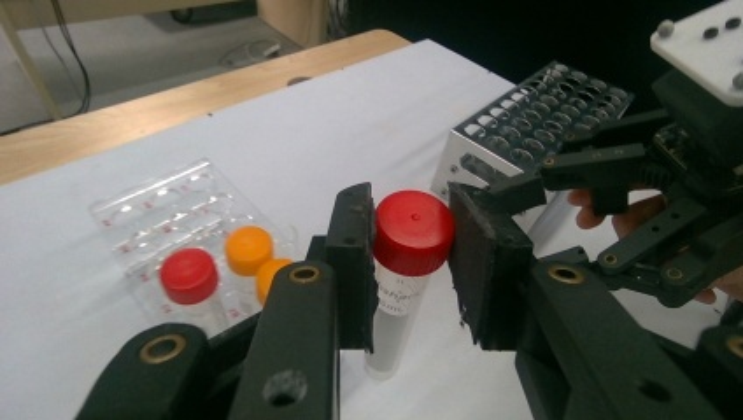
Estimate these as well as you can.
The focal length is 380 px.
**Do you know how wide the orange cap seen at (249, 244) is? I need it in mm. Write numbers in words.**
twenty-one millimetres

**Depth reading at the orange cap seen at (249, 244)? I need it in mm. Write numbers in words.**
one hundred sixty-five millimetres

